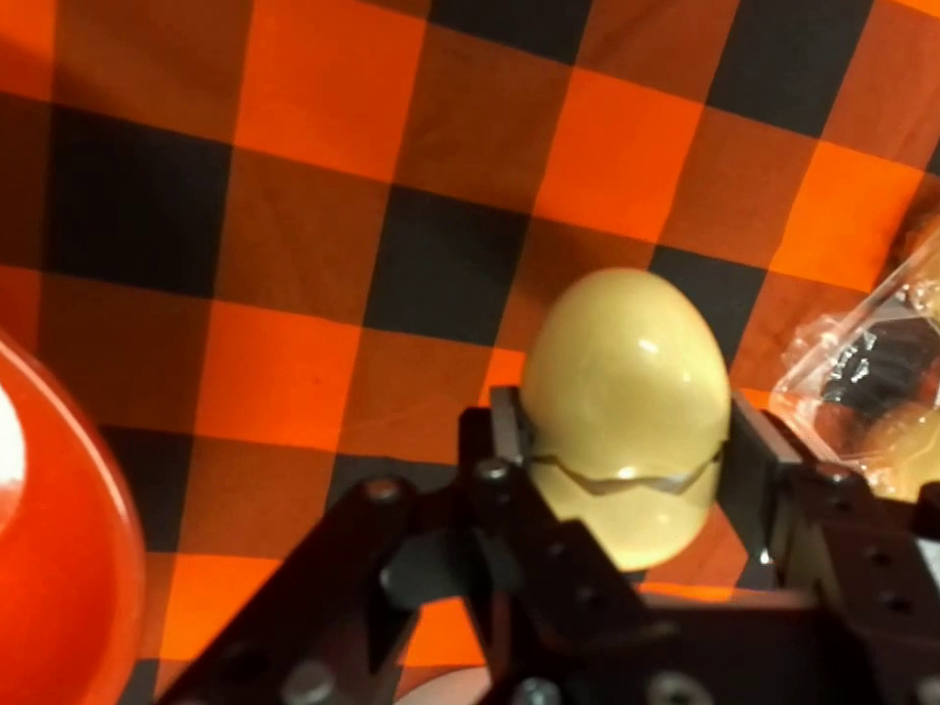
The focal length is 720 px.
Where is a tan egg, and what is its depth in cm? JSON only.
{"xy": [626, 366], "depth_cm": 14.6}
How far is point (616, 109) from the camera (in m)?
0.195
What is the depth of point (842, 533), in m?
0.103
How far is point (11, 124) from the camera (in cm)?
16.2
